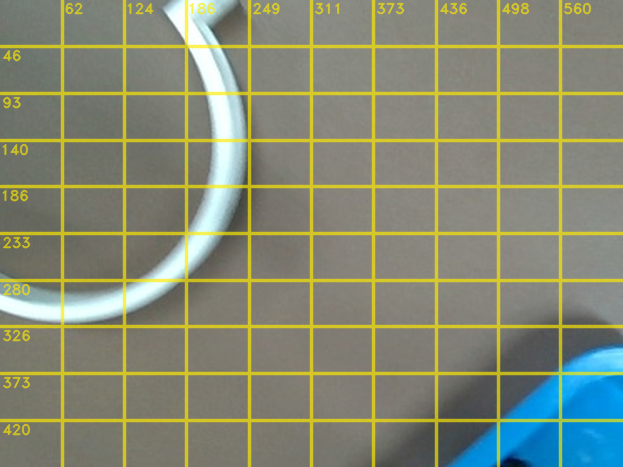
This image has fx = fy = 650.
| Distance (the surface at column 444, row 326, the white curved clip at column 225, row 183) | 12 centimeters |
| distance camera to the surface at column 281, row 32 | 30 centimeters |
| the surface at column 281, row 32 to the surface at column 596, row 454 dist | 25 centimeters |
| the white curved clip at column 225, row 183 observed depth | 29 centimeters |
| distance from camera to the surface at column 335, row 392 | 32 centimeters |
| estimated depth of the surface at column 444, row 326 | 31 centimeters |
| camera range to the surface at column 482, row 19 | 29 centimeters |
